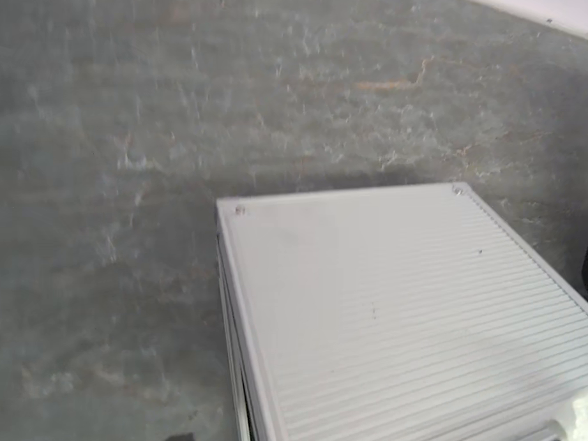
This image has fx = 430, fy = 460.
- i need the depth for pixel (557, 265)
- I'd say 412 millimeters.
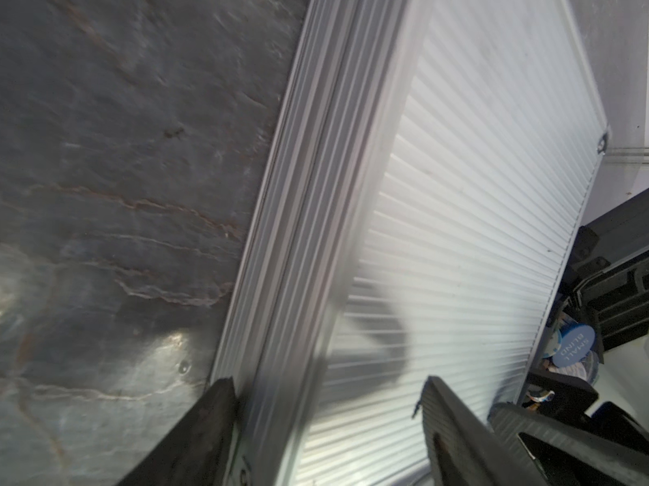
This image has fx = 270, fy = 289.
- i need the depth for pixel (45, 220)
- I'd say 84 millimeters.
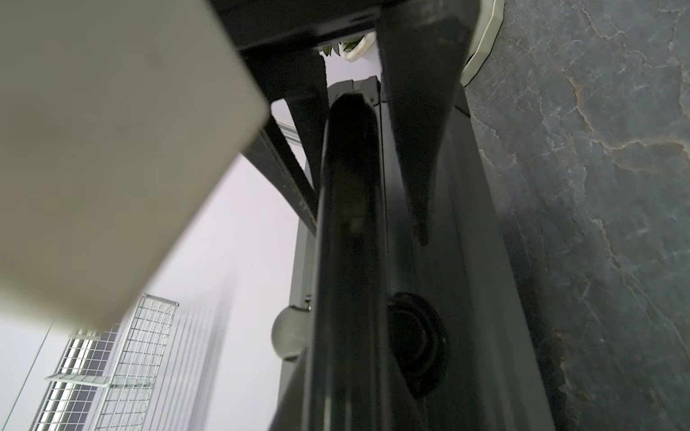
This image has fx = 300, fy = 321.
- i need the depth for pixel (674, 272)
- I'd say 182 millimeters.
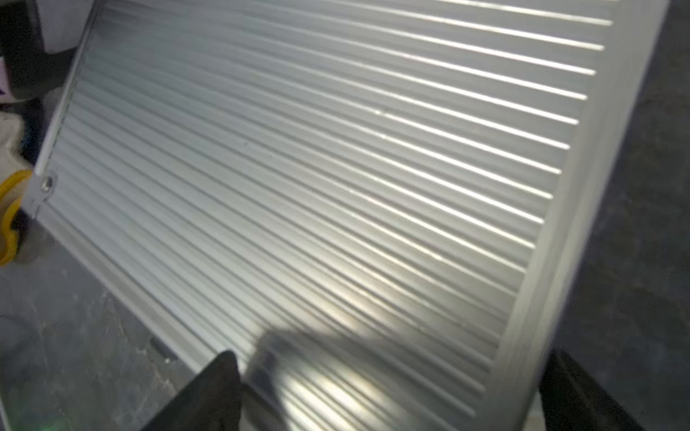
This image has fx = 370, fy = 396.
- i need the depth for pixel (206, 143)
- I'd say 121 millimeters.
